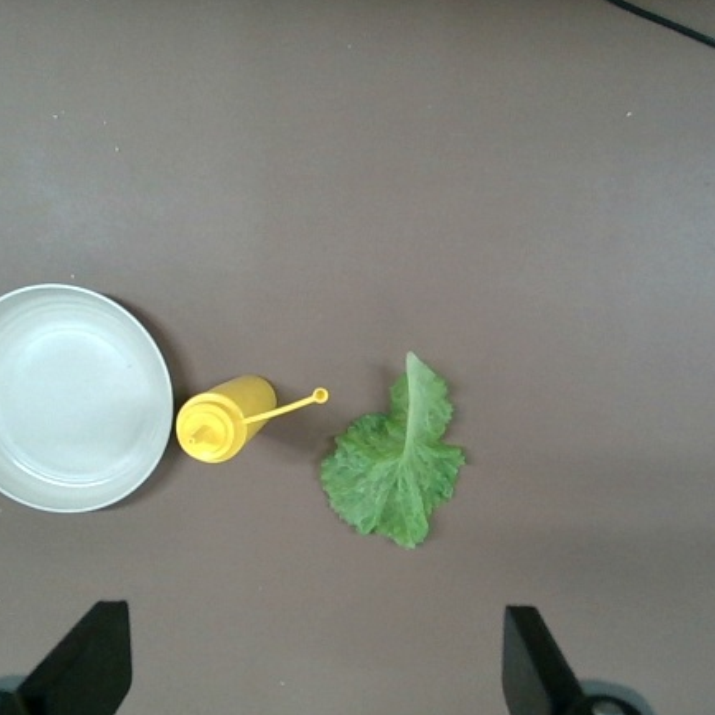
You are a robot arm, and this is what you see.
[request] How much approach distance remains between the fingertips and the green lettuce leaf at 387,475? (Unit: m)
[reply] It's 0.376 m.
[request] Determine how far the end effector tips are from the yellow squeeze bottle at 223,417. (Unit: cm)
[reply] That's about 26.5 cm.
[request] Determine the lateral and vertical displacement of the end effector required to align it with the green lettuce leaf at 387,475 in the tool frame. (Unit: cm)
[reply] The gripper should go 3.4 cm to the right and 5.8 cm down.
